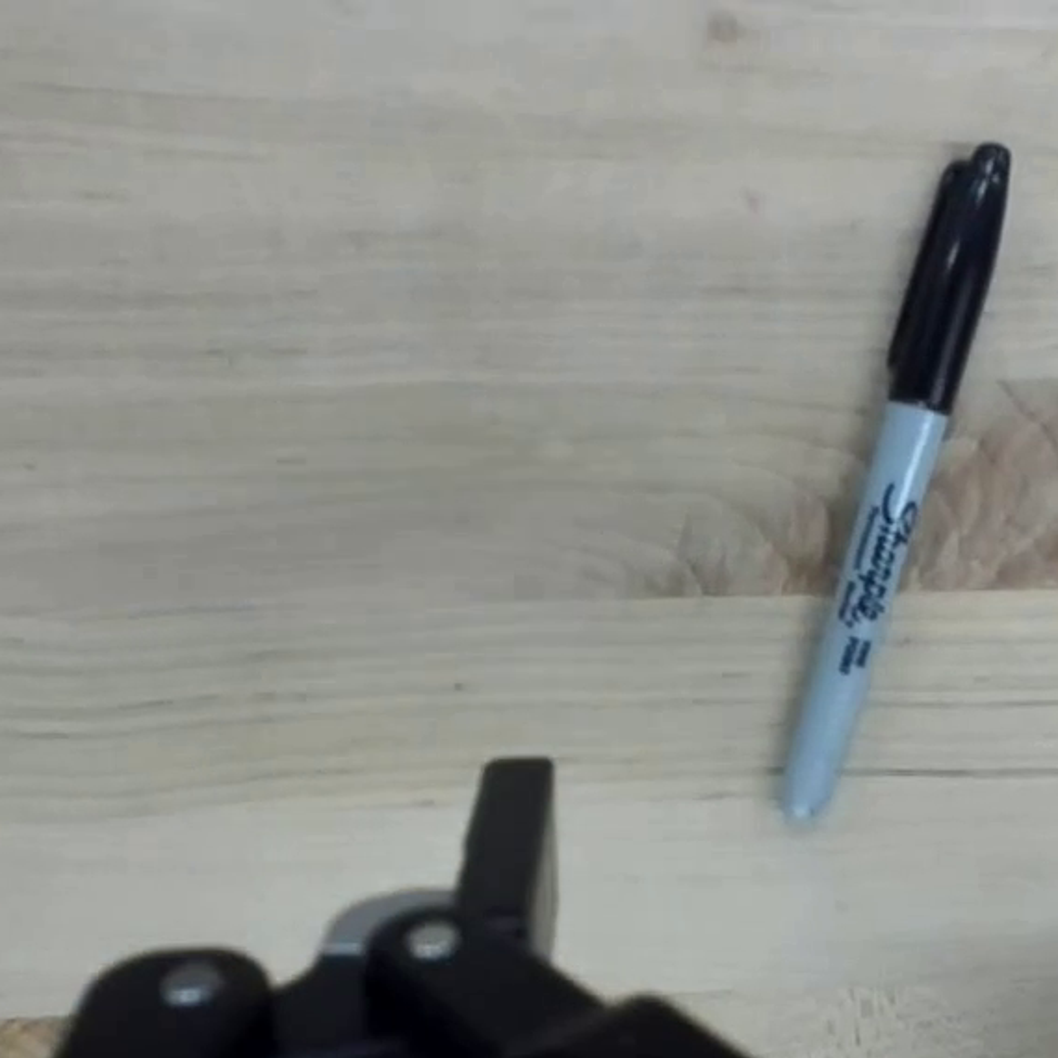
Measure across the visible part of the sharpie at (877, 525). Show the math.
Actual size ≈ 13.7 cm
Endpoints: (791, 820), (989, 143)
Size in pixels = √((989 − 791)² + (820 − 143)²) = 705 px
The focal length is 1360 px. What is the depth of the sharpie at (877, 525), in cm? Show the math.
Distance from the camera = focal length × actual size ÷ size in pixels = 1360 × 13.7 ÷ 705 = 26.4 cm
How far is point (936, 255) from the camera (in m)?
0.260
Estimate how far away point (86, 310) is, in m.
0.260
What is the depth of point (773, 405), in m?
0.271
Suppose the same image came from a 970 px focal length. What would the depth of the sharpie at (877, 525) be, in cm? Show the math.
Distance from the camera = focal length × actual size ÷ size in pixels = 970 × 13.7 ÷ 705 = 18.8 cm
